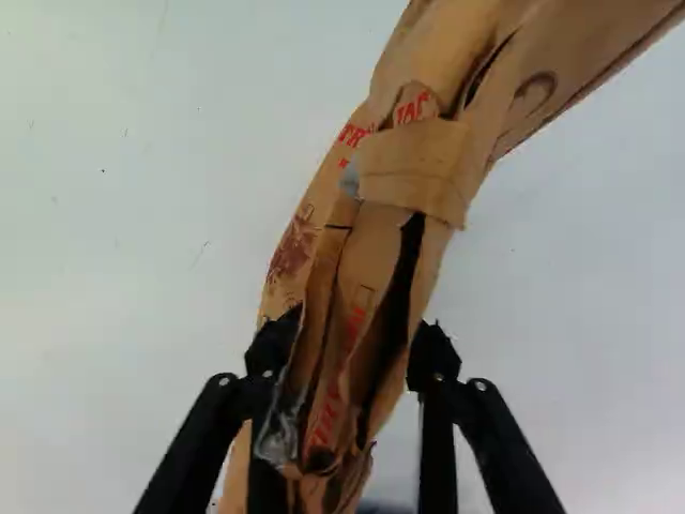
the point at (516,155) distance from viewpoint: 34.3 cm
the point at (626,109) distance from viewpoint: 32.7 cm
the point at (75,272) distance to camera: 38.2 cm
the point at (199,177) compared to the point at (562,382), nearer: the point at (199,177)
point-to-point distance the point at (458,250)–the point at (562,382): 32.0 cm
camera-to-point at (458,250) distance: 37.7 cm
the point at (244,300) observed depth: 39.7 cm
